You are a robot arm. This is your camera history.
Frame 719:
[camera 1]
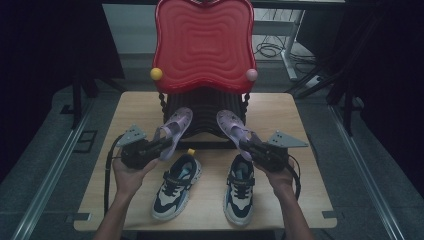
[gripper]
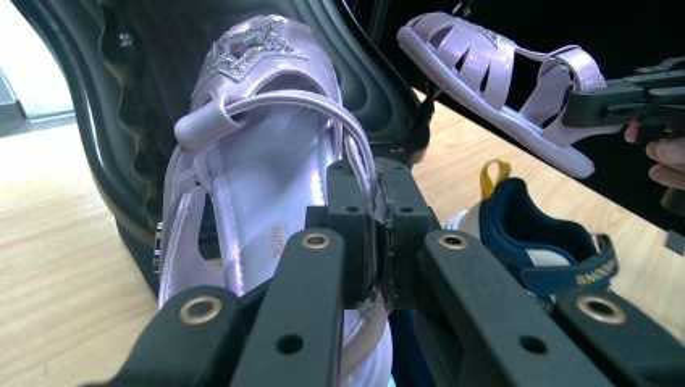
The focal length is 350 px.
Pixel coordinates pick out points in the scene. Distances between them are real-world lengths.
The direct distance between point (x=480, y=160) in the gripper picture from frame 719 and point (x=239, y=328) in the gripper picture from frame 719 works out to 20.4in.
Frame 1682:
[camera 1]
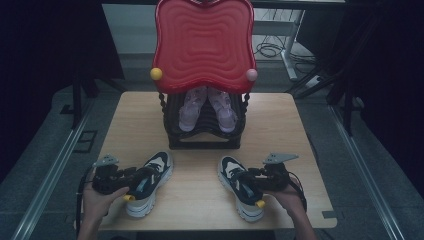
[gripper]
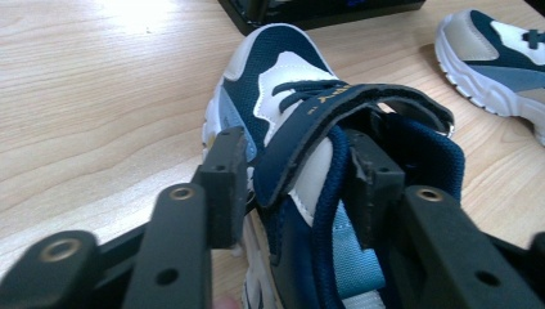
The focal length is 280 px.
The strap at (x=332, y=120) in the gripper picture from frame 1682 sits 3.4in from the camera.
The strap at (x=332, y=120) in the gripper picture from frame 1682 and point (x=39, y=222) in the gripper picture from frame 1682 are 5.7in apart.
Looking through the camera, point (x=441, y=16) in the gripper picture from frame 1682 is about 14.4in away.
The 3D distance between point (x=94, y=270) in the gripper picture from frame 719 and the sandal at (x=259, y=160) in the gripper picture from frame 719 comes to 9.4in.
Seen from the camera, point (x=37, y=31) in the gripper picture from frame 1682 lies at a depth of 7.2in.
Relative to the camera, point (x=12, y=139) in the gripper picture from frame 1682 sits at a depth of 5.8in.
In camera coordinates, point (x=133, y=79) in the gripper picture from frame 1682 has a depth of 7.4in.
